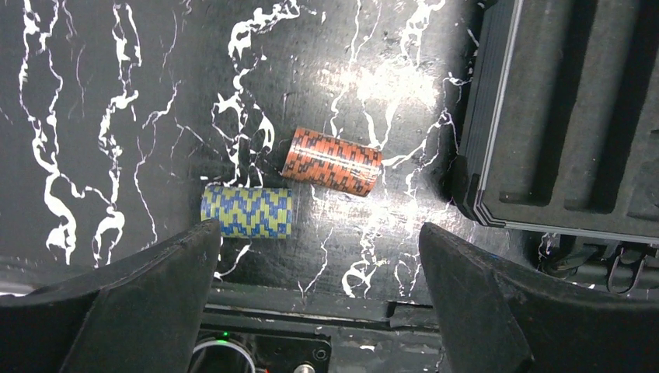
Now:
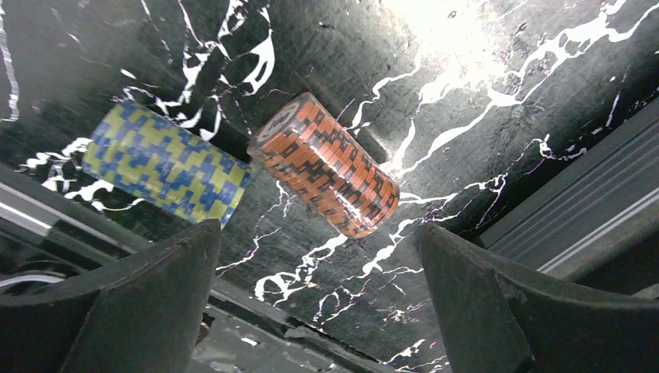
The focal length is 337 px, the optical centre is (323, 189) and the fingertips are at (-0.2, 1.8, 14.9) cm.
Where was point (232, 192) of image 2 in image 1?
[285, 201]
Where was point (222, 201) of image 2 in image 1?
[282, 208]
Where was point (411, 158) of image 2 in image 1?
[381, 134]
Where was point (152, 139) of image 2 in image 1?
[230, 194]
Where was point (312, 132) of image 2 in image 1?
[307, 140]
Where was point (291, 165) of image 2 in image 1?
[305, 163]
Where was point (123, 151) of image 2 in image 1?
[218, 206]
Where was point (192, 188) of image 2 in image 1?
[262, 209]
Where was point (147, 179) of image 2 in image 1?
[236, 216]
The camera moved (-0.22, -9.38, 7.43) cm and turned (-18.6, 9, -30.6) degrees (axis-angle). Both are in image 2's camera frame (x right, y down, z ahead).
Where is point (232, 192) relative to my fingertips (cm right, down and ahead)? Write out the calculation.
Same point in image 1: (285, 201)
Lens distortion: small
With the camera's turn undone = (285, 201) rotated by (18.6, -9, 30.6) degrees = (258, 54)
Disparity in y = 54 − 192 = -138 px
Pixels from centre = 54 − 189 = -135 px
Depth = (focal length × move down − pixels from centre × move ahead) / disparity = (337 × (-9.38) − (-135) × 7.43) / (-138) = (-3161.06 − (-1003.05)) / (-138) = -2158.01 / (-138) = 15.6 cm
Right of the camera = (x − centre x) × depth / focal length = (232 − 323) × 15.6 / 337 = -4.2 cm
Down from the camera = (y − centre y) × depth / focal length = (192 − 189) × 15.6 / 337 = 0.1 cm
Offset = (right, down, depth) − fingertips = (-4.2, 0.1, 15.6) − (-0.2, 1.8, 14.9) = (-4.0, -1.7, 0.7) cm
Would the fingertips close on that exact spot? no
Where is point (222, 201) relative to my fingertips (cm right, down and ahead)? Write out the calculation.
Same point in image 1: (282, 208)
Lens distortion: small
With the camera's turn undone = (282, 208) rotated by (18.6, -9, 30.6) degrees = (252, 60)
Disparity in y = 60 − 201 = -141 px
Pixels from centre = 60 − 189 = -129 px
Depth = (focal length × move down − pixels from centre × move ahead) / disparity = (337 × (-9.38) − (-129) × 7.43) / (-141) = (-3161.06 − (-958.47)) / (-141) = -2202.59 / (-141) = 15.6 cm
Right of the camera = (x − centre x) × depth / focal length = (222 − 323) × 15.6 / 337 = -4.7 cm
Down from the camera = (y − centre y) × depth / focal length = (201 − 189) × 15.6 / 337 = 0.6 cm
Offset = (right, down, depth) − fingertips = (-4.7, 0.6, 15.6) − (-0.2, 1.8, 14.9) = (-4.5, -1.2, 0.7) cm
Would the fingertips close on that exact spot? maybe
